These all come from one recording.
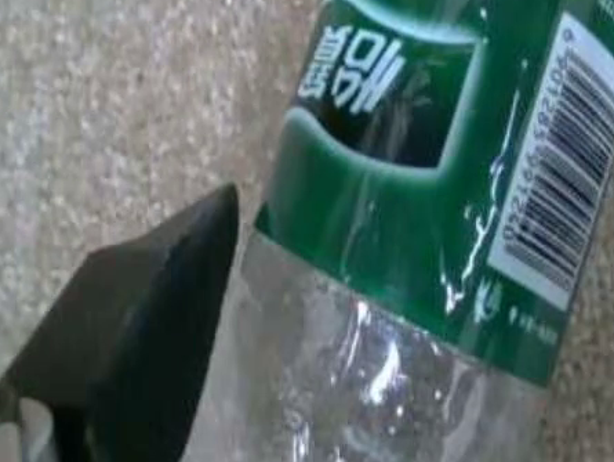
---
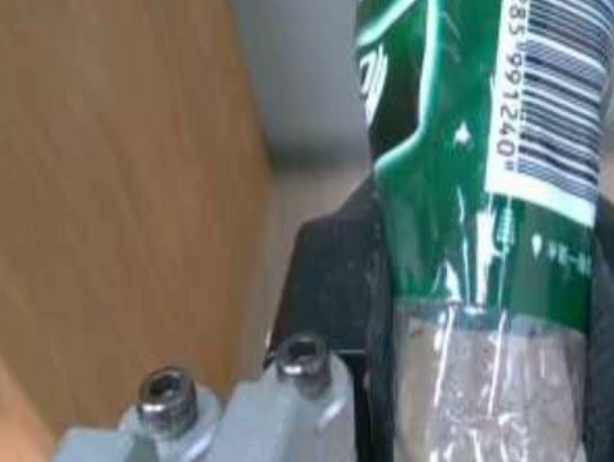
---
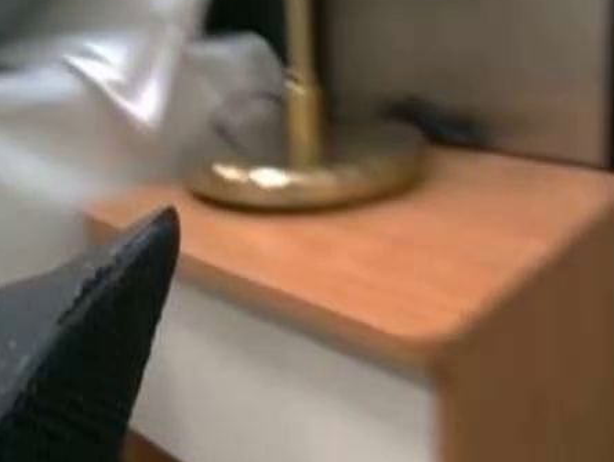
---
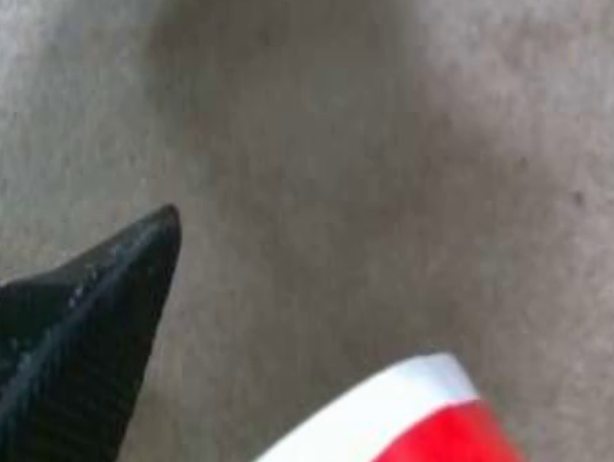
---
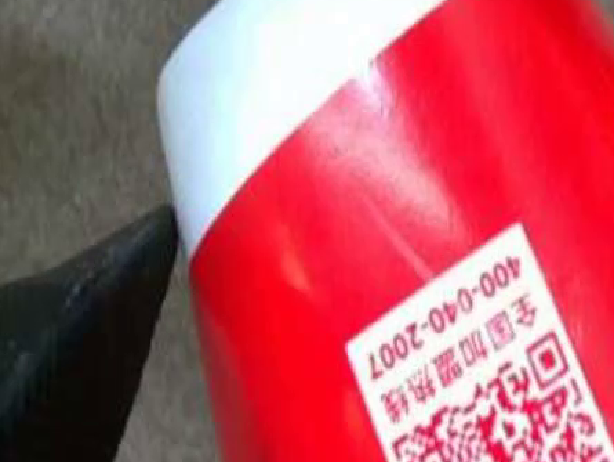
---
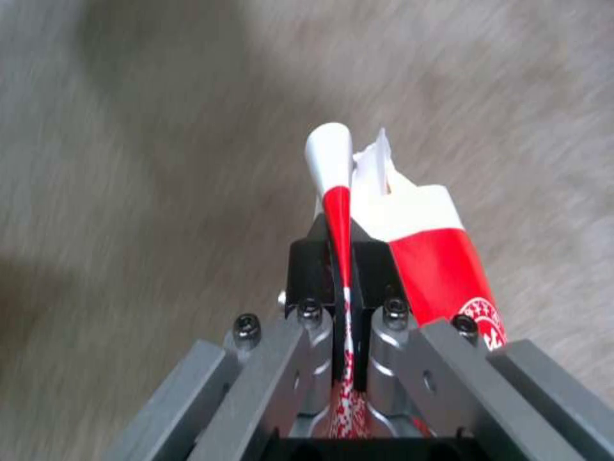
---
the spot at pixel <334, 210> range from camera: 0.129 m
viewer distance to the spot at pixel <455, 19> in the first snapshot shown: 0.125 m
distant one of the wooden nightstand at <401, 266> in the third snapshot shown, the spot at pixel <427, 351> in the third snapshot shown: the wooden nightstand at <401, 266> in the third snapshot shown
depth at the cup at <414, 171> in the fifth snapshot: 0.104 m
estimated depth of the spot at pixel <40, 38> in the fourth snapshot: 0.426 m
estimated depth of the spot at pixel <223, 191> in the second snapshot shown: 0.541 m
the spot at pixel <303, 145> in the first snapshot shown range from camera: 0.140 m
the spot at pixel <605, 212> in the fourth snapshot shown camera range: 0.328 m
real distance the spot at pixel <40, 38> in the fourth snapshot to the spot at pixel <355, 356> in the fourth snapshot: 0.247 m
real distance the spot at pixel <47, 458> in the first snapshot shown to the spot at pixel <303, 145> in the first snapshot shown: 0.071 m
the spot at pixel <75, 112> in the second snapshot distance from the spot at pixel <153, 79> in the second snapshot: 0.084 m
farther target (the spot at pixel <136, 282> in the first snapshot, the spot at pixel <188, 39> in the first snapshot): the spot at pixel <188, 39> in the first snapshot
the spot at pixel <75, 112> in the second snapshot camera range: 0.364 m
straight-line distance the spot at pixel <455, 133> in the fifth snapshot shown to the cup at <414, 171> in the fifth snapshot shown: 0.008 m
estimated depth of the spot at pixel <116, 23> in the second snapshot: 0.397 m
